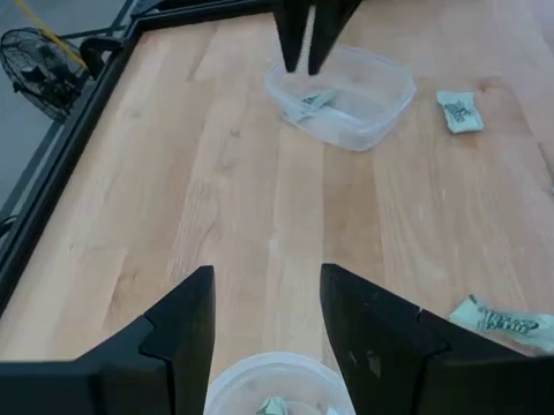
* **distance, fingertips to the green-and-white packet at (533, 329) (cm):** 23.2
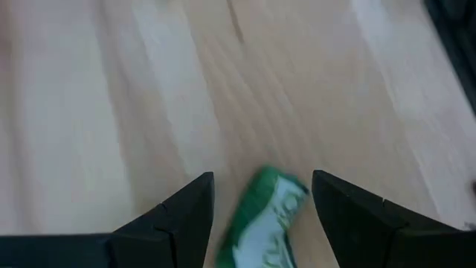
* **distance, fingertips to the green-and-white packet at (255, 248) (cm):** 2.9
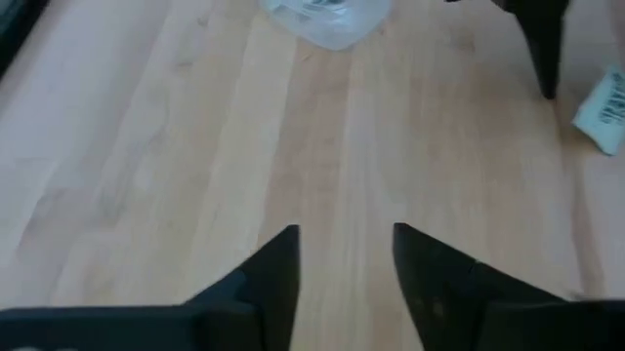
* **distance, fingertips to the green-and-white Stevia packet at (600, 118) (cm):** 19.7
